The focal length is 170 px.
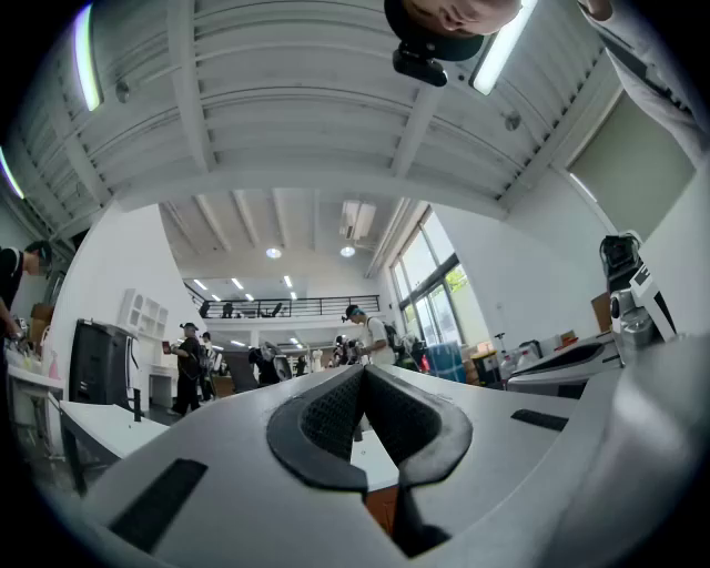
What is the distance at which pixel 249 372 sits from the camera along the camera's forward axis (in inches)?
63.24

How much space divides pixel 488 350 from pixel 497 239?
6.443ft

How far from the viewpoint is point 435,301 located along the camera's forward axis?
4.36 meters

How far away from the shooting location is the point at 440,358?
2374mm

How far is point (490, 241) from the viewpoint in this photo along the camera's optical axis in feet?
7.74

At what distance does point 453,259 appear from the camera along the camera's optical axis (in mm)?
3524

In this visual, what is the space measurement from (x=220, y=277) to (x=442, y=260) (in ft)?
25.78

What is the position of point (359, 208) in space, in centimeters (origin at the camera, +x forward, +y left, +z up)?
(485.2, -5.5, 228.7)

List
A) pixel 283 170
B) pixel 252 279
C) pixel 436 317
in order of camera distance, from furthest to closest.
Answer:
pixel 252 279 > pixel 436 317 > pixel 283 170

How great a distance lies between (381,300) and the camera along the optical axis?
7118 mm

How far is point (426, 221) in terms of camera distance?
14.726 feet

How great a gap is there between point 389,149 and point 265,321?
599.1 cm

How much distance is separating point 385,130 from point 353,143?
1.081 ft

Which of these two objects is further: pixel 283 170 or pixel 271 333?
pixel 271 333

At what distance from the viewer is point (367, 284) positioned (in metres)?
7.35

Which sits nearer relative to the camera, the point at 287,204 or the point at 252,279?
the point at 287,204

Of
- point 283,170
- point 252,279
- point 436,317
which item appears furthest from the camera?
point 252,279

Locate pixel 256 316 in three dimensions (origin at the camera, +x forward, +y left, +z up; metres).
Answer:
(5.937, 3.983, -1.336)

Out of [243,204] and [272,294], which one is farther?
[272,294]

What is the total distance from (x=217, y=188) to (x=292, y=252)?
5.90 metres

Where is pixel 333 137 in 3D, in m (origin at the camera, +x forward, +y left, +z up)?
(1.233, 0.226, 1.331)

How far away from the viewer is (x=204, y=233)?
5.05 m

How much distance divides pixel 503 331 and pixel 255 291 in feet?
26.23
